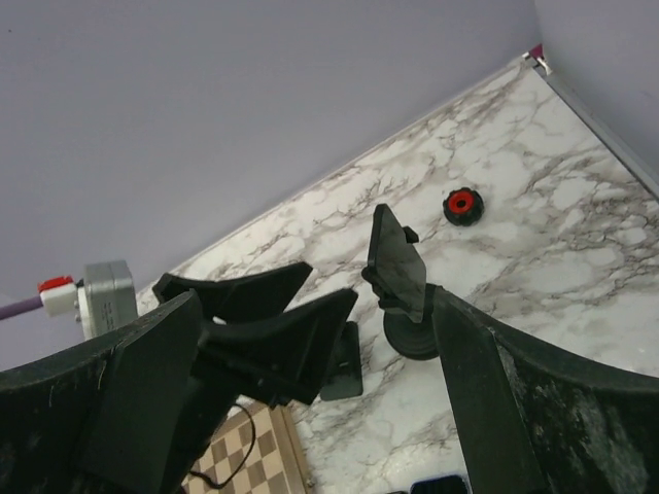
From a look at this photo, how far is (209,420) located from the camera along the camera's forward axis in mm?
268

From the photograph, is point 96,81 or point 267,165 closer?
point 96,81

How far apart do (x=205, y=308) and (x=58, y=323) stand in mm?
887

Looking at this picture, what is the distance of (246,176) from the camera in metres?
0.79

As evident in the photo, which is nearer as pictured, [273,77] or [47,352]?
[273,77]

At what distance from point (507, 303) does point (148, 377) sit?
0.51 meters

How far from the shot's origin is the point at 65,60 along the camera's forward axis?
0.55 metres

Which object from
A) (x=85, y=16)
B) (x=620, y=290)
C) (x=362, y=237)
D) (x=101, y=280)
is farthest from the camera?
(x=362, y=237)

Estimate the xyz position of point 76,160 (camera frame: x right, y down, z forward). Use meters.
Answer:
(-0.434, -0.151, 0.679)

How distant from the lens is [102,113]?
2.051 ft

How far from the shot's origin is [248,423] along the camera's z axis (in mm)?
635

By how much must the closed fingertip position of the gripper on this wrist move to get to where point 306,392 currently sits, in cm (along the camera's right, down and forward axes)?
(-1.1, 7.7, 12.3)

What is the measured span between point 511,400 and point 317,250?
0.67m

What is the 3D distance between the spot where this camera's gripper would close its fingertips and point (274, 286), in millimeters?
198

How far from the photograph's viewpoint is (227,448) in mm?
635

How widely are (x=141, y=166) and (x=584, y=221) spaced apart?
709 mm

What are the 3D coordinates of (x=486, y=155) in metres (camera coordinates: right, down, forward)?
(0.249, -0.150, 0.649)

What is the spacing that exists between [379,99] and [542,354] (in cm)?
69.5

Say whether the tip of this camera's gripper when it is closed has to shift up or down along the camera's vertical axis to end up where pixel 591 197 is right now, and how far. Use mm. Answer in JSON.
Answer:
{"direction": "up", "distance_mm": 90}

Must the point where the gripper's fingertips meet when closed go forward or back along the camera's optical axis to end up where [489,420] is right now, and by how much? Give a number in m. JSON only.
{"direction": "back", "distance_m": 0.053}

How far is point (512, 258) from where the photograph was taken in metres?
0.56

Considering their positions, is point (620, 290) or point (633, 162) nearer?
point (620, 290)

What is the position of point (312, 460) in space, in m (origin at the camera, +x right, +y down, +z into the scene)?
(-0.029, 0.305, 0.580)

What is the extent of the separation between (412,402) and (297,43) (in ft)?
1.79

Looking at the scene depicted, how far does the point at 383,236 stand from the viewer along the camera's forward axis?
357 mm

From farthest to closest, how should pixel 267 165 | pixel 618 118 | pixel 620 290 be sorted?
1. pixel 267 165
2. pixel 618 118
3. pixel 620 290

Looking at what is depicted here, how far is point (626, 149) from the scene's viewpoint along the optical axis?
0.55 m
